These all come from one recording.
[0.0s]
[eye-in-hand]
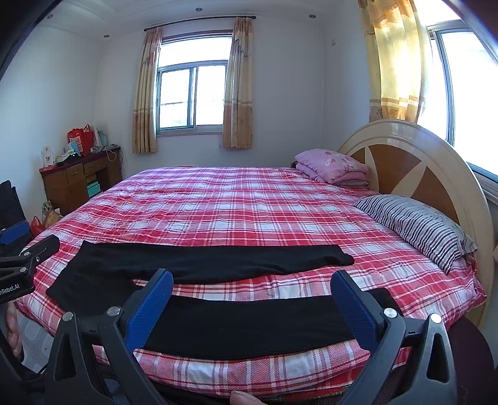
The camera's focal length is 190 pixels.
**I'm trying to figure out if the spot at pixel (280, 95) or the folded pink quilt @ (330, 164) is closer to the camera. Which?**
the folded pink quilt @ (330, 164)

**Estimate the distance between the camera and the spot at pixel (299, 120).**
about 223.8 cm

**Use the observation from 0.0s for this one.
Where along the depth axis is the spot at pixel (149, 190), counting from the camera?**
about 100.8 cm

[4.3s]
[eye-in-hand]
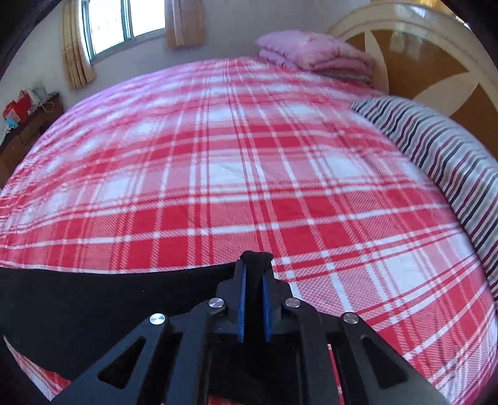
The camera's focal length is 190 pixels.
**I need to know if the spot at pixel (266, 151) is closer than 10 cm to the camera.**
nope

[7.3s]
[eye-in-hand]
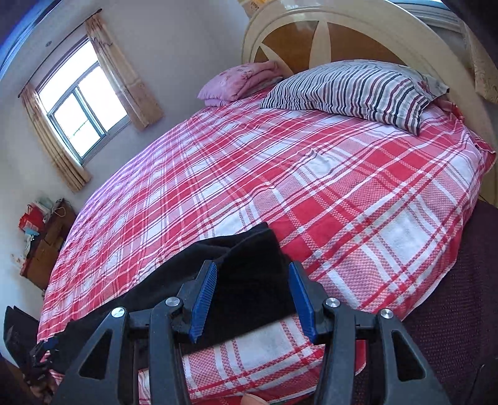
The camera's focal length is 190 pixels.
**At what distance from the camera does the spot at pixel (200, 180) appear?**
about 47.4 cm

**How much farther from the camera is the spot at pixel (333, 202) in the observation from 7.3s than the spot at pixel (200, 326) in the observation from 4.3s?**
13.9 cm

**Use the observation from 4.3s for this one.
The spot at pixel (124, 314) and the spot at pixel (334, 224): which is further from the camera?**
the spot at pixel (334, 224)

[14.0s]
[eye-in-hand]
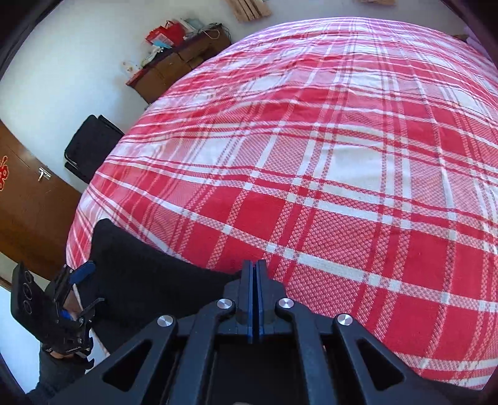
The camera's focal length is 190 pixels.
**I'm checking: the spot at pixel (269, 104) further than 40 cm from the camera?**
nope

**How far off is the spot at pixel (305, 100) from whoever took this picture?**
about 19.0 cm

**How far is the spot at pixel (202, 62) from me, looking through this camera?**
about 161.4 cm

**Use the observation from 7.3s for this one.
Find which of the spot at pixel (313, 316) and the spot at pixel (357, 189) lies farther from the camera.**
the spot at pixel (357, 189)

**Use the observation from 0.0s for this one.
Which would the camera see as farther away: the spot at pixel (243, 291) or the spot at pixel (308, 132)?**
the spot at pixel (308, 132)

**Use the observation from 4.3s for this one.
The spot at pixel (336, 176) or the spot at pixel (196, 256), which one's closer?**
the spot at pixel (196, 256)

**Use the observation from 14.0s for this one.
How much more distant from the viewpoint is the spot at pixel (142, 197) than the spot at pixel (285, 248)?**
about 11.1 cm

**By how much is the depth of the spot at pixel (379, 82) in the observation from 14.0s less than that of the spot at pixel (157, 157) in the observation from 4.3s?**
10.6 cm

